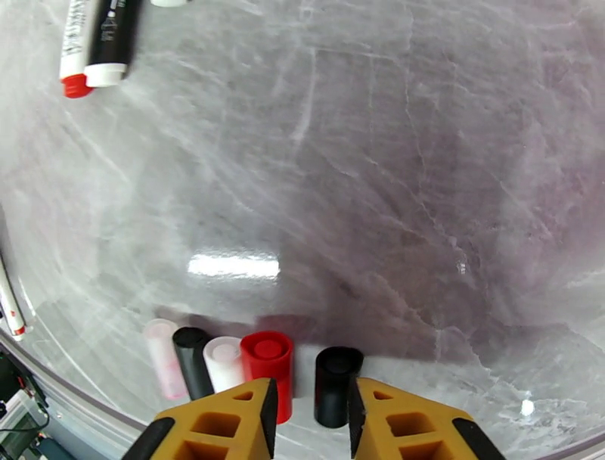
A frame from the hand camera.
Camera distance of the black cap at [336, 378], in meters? Estimated at 0.093 m.
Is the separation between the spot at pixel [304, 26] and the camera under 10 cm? Yes.
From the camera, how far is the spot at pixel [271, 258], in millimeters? The camera is 99 mm from the spot at pixel [271, 258].
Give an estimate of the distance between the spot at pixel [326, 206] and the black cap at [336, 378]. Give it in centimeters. Best guess: 5.3 cm.
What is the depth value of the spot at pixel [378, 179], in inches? Its depth is about 3.3 in.
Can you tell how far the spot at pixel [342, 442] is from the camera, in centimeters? The camera is 12.7 cm from the spot at pixel [342, 442].
